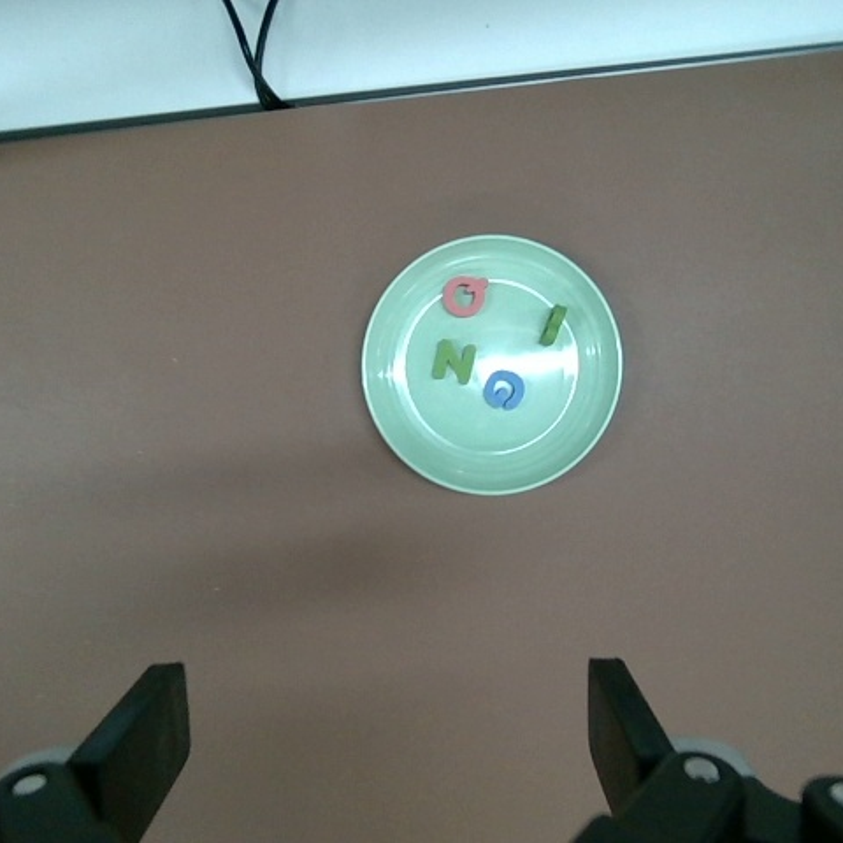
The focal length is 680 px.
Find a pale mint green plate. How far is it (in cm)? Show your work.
Pixel: (473, 446)
Edges: (400, 456), (584, 272)
Size in pixels = sqrt((584 - 400)^2 + (456 - 272)^2) = 260 px
Real size: about 20.0 cm
Depth = focal length * real size / size in pixels = 680 * 20.0 / 260 = 52.3 cm
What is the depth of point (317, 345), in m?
0.550
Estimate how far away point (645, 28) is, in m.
0.527
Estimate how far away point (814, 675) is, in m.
0.534
